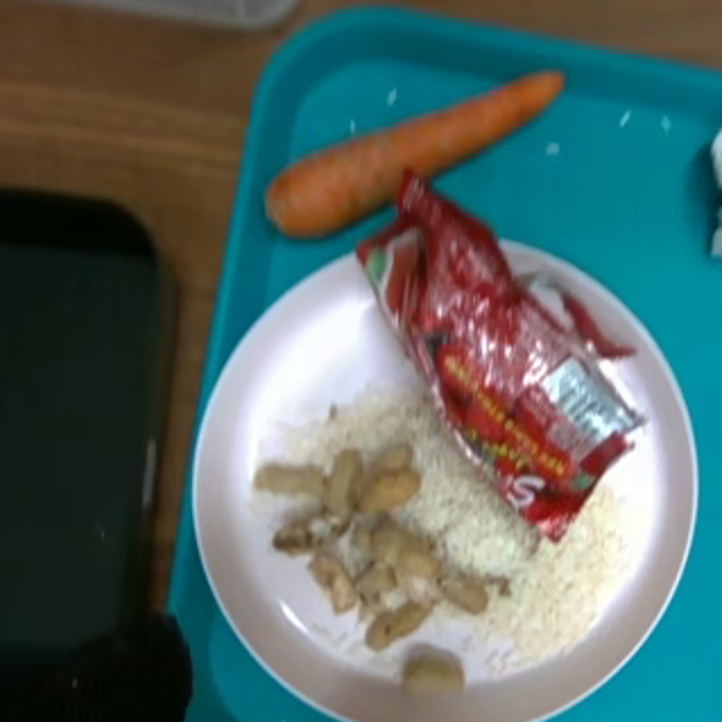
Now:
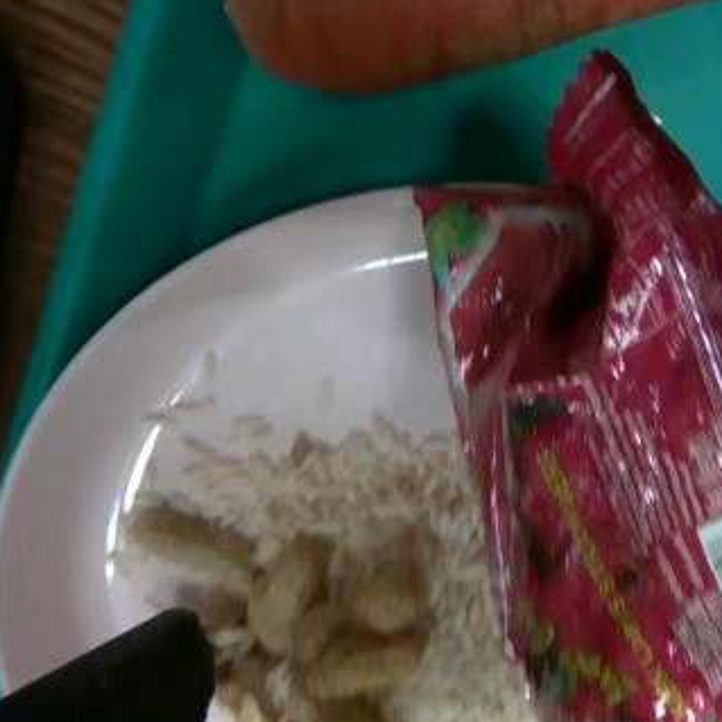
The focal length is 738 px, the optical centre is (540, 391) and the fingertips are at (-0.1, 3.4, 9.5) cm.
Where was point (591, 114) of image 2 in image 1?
[410, 193]
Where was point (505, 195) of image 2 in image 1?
[389, 233]
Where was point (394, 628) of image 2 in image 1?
[399, 466]
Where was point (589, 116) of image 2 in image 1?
[409, 194]
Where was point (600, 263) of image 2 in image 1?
[433, 251]
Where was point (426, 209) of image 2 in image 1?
[362, 256]
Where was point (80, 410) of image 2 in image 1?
[223, 419]
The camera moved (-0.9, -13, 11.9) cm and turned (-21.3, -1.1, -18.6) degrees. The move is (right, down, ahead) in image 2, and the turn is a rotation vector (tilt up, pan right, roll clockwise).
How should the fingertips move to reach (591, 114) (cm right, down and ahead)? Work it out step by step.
In image 1: (410, 193)
Lens distortion: small
Without the rotation = (410, 193) rotated by (21.3, 1.1, 18.6) degrees = (534, -184)
Disparity in y = -184 - 114 = -298 px
Pixels from centre = -184 - 391 = -575 px
Depth = (focal length · move down - pixels from centre · move ahead) / disparity = (738 · (-13) - (-575) · 11.9) / (-298) = (-9594 - (-6842.5)) / (-298) = -2751.5 / (-298) = 9.2 cm
Right of the camera = (x - centre x) · depth / focal length = (591 - 540) · 9.2 / 738 = 0.6 cm
Down from the camera = (y - centre y) · depth / focal length = (114 - 391) · 9.2 / 738 = -3.5 cm
From the fingertips = (right, down, depth) - fingertips = (0.6, -3.5, 9.2) - (-0.1, 3.4, 9.5) = (0.7, -6.9, -0.3) cm
Would the fingertips close on that exact spot? no
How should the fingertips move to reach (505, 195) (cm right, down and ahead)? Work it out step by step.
In image 1: (389, 233)
Lens distortion: small
Without the rotation = (389, 233) rotated by (21.3, 1.1, 18.6) degrees = (496, -138)
Disparity in y = -138 - 195 = -333 px
Pixels from centre = -138 - 391 = -529 px
Depth = (focal length · move down - pixels from centre · move ahead) / disparity = (738 · (-13) - (-529) · 11.9) / (-333) = (-9594 - (-6295.1)) / (-333) = -3298.9 / (-333) = 9.9 cm
Right of the camera = (x - centre x) · depth / focal length = (505 - 540) · 9.9 / 738 = -0.5 cm
Down from the camera = (y - centre y) · depth / focal length = (195 - 391) · 9.9 / 738 = -2.6 cm
From the fingertips = (right, down, depth) - fingertips = (-0.5, -2.6, 9.9) - (-0.1, 3.4, 9.5) = (-0.4, -6.0, 0.4) cm
Would the fingertips close on that exact spot? no
